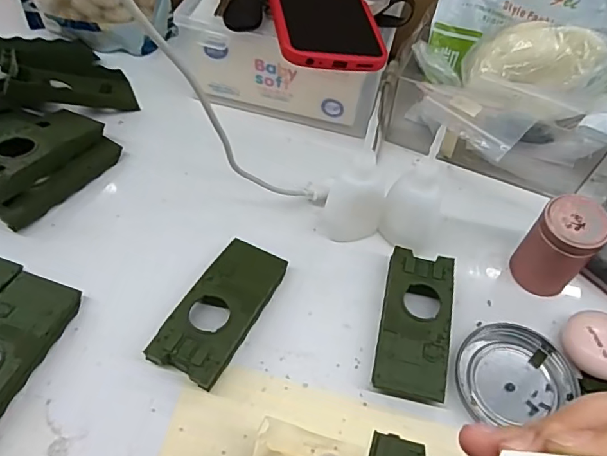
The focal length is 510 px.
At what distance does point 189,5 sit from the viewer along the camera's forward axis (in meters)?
0.436

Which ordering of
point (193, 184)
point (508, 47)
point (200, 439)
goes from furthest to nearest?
1. point (193, 184)
2. point (508, 47)
3. point (200, 439)

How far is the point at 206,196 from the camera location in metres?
0.411

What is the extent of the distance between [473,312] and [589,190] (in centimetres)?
16.9

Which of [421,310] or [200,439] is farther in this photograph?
[421,310]

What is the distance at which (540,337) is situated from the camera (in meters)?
0.349

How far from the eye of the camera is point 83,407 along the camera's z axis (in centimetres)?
30.8

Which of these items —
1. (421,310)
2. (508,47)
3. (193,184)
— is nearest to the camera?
(421,310)

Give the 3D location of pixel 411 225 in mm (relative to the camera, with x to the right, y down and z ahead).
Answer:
(80, -2, 372)

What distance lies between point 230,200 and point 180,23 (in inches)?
6.17

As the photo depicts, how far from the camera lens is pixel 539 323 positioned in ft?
1.174

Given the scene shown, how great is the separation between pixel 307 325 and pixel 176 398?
0.314 feet

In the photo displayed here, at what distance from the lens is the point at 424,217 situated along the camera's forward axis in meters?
0.366

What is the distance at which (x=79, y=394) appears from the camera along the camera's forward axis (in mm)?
313

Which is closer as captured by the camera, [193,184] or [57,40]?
[193,184]

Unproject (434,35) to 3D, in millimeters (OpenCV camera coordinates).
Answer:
(117, -172, 445)

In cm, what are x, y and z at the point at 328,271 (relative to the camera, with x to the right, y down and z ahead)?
(1.9, 3.2, 37.4)

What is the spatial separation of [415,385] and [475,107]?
21.3 cm

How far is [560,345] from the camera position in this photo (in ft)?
1.124

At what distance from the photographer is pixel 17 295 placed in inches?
13.26

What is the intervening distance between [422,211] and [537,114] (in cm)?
12.2

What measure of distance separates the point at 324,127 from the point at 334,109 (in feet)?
0.099

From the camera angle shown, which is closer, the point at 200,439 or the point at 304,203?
the point at 200,439
